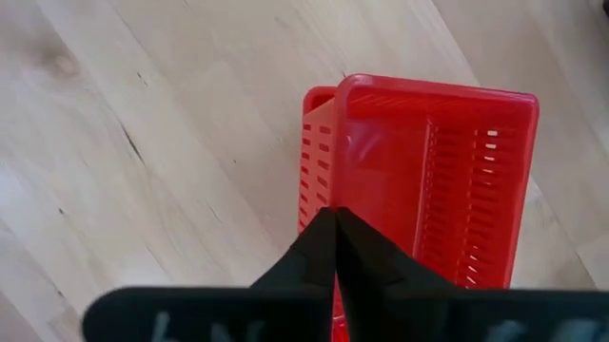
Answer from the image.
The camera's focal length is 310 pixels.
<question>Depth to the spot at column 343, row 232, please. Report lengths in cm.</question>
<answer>about 8.5 cm</answer>
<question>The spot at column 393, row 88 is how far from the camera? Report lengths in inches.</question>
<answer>about 4.7 in</answer>
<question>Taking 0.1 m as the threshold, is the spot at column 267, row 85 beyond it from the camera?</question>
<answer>yes</answer>
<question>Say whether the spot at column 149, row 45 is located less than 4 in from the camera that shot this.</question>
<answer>no</answer>
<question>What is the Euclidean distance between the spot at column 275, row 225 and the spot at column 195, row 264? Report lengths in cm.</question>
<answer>about 7.6 cm</answer>
